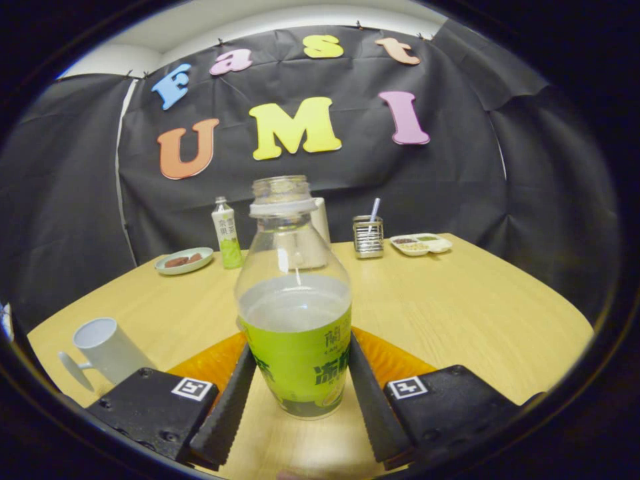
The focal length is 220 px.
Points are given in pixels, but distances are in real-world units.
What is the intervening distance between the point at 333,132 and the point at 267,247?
0.742 m

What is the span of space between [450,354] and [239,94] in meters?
1.098

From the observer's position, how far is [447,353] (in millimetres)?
188

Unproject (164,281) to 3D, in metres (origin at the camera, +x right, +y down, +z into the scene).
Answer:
(-0.434, 0.133, 0.476)

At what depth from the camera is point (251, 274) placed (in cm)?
10.2

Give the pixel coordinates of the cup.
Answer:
(104, 347)

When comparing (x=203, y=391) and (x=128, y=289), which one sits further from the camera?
(x=128, y=289)

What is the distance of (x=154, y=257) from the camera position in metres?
0.799

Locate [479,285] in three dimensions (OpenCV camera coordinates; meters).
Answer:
(0.315, 0.097, 0.322)

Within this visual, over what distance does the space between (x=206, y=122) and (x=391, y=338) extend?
1016 mm

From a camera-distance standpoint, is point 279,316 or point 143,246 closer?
point 279,316

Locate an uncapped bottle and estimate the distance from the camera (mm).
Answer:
(295,313), 93 mm

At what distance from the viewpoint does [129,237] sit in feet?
2.507

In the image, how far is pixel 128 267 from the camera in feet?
2.457

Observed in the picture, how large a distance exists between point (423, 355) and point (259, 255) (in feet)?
0.776

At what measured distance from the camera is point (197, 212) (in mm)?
756

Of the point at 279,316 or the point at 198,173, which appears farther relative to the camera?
the point at 198,173

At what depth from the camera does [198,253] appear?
689mm

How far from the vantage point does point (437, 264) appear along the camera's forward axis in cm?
45.9
